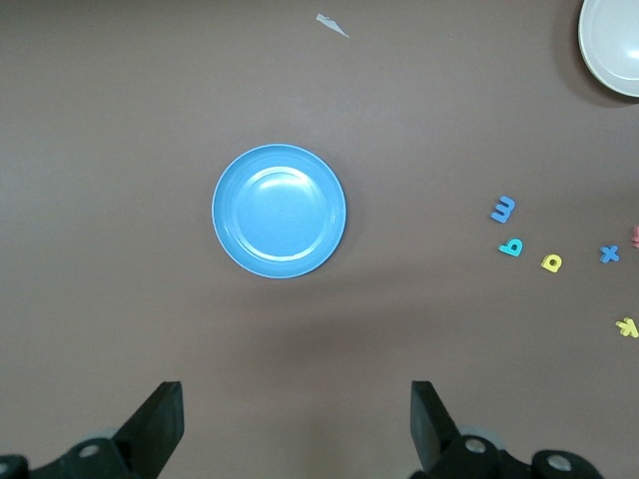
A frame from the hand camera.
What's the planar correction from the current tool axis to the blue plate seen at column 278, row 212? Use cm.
Left: 5.8 centimetres, up: 7.3 centimetres.
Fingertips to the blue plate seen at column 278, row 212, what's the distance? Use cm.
44.1 centimetres.
